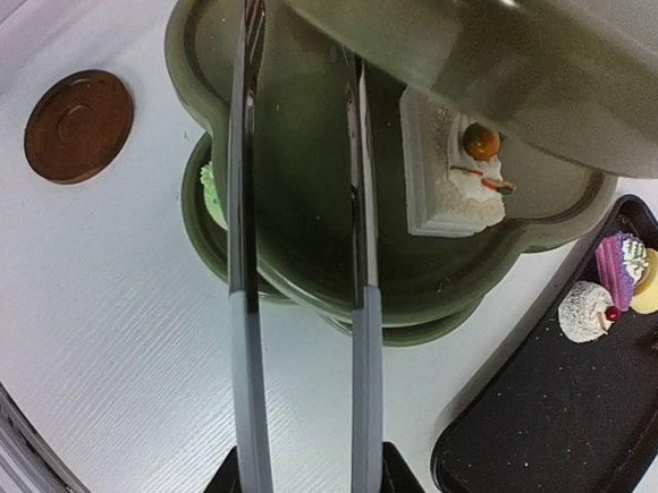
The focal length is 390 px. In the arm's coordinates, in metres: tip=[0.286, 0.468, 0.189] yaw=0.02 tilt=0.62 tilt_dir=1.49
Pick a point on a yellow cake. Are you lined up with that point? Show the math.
Yellow cake: at (654, 285)
Where the gripper would land if lowered vertically: (296, 376)
Error right in the picture ≈ 0.326 m
Error up in the picture ≈ 0.056 m
Picture right, in the arm's axes = (cos(yaw), sin(yaw)) = (cos(0.02), sin(0.02)) = (1.000, 0.020)
Picture up, in the arm's axes = (-sin(yaw), cos(yaw)) = (-0.020, 1.000)
Move = error right × picture right + error up × picture up = 0.326 × (1.000, 0.020) + 0.056 × (-0.020, 1.000) = (0.325, 0.063) m
New position = tip + move = (0.286, 0.468) + (0.325, 0.063) = (0.611, 0.531) m
Distance to move = √(0.325² + 0.063²) = 0.331 m
Lined up (within 0.02 m)? 0.331 ≥ 0.02, so no
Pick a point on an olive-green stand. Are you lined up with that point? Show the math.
Olive-green stand: at (303, 162)
Where the gripper would land if lowered vertically: (296, 376)
Error right in the picture ≈ 0.001 m
Error up in the picture ≈ 0.103 m
Picture right, in the arm's axes = (cos(yaw), sin(yaw)) = (cos(0.02), sin(0.02)) = (1.000, 0.020)
Picture up, in the arm's axes = (-sin(yaw), cos(yaw)) = (-0.020, 1.000)
Move = error right × picture right + error up × picture up = 0.001 × (1.000, 0.020) + 0.103 × (-0.020, 1.000) = (-0.001, 0.103) m
New position = tip + move = (0.286, 0.468) + (-0.001, 0.103) = (0.285, 0.571) m
Distance to move = √((-0.001)² + 0.103²) = 0.103 m
Lined up (within 0.02 m)? 0.103 ≥ 0.02, so no
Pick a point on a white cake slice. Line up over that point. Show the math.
White cake slice: at (449, 175)
Where the gripper would land if lowered vertically: (296, 376)
Error right in the picture ≈ 0.049 m
Error up in the picture ≈ 0.086 m
Picture right, in the arm's axes = (cos(yaw), sin(yaw)) = (cos(0.02), sin(0.02)) = (1.000, 0.020)
Picture up, in the arm's axes = (-sin(yaw), cos(yaw)) = (-0.020, 1.000)
Move = error right × picture right + error up × picture up = 0.049 × (1.000, 0.020) + 0.086 × (-0.020, 1.000) = (0.047, 0.087) m
New position = tip + move = (0.286, 0.468) + (0.047, 0.087) = (0.333, 0.555) m
Distance to move = √(0.047² + 0.087²) = 0.099 m
Lined up to begin with (within 0.02 m)? 0.099 ≥ 0.02, so no
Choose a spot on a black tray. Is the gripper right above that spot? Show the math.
Black tray: at (529, 469)
Where the gripper would land if lowered vertically: (296, 376)
Error right in the picture ≈ 0.206 m
Error up in the picture ≈ -0.103 m
Picture right, in the arm's axes = (cos(yaw), sin(yaw)) = (cos(0.02), sin(0.02)) = (1.000, 0.020)
Picture up, in the arm's axes = (-sin(yaw), cos(yaw)) = (-0.020, 1.000)
Move = error right × picture right + error up × picture up = 0.206 × (1.000, 0.020) + (-0.103) × (-0.020, 1.000) = (0.208, -0.099) m
New position = tip + move = (0.286, 0.468) + (0.208, -0.099) = (0.494, 0.369) m
Distance to move = √(0.208² + (-0.099)²) = 0.230 m
Lined up (within 0.02 m)? 0.230 ≥ 0.02, so no
